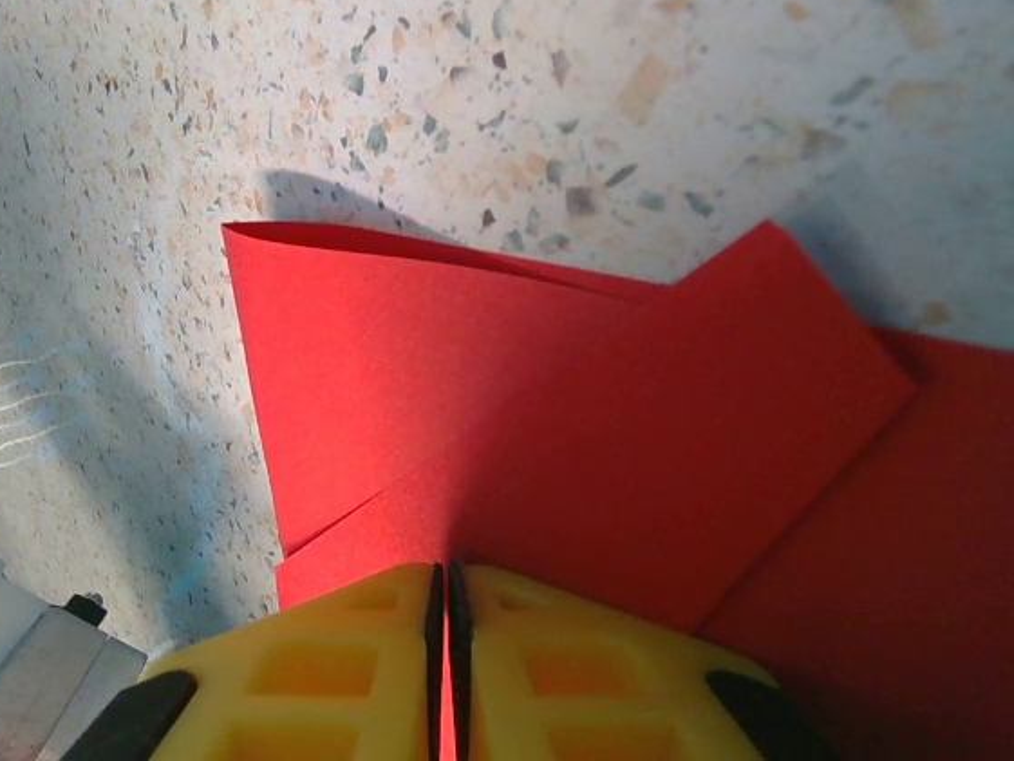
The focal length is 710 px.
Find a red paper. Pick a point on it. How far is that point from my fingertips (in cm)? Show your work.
Where the fingertips would meet: at (448, 597), depth ≈ 9.3 cm
Red paper: at (606, 479), depth ≈ 7.0 cm
Forward = object depth − fingertip depth = 7.0 − 9.3 = -2.3 cm
Right of the fingertips ≈ 1.5 cm
Down from the fingertips ≈ -2.0 cm
Straight-line distance = √(forward² + right² + down²) = √((-2.3)² + 1.5² + (-2.0)²) = 3.4 cm
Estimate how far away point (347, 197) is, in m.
0.091
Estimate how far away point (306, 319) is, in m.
0.096
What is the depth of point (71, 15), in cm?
13.8
